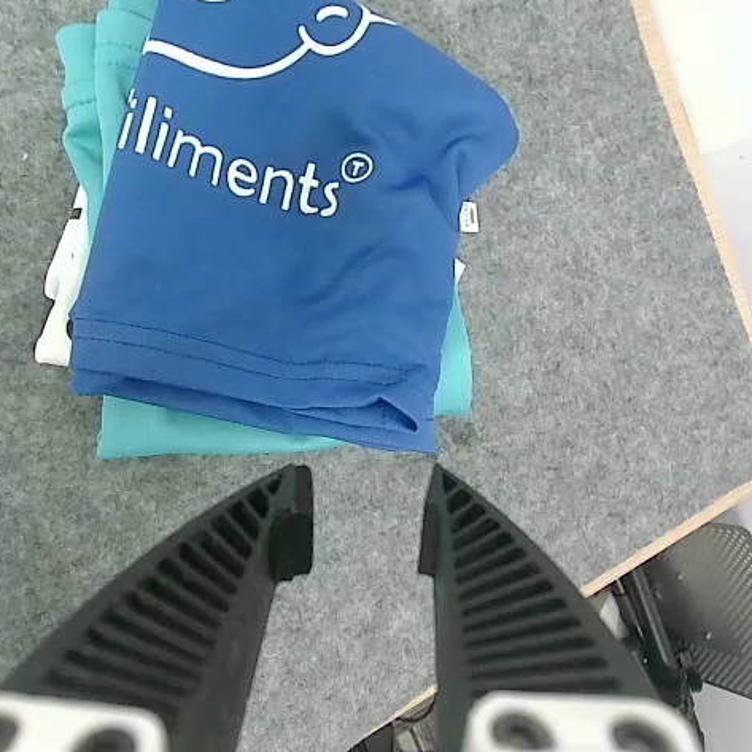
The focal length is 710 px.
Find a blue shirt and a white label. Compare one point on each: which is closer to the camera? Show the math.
Blue shirt: at (304, 148), depth: about 26.8 cm
White label: at (469, 212), depth: about 31.3 cm
Comparison: 26.8 < 31.3
Closer: blue shirt
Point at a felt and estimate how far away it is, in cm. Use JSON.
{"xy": [622, 414], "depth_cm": 39.1}
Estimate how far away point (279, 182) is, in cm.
26.6
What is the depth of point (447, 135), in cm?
28.3
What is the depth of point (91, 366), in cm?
23.5
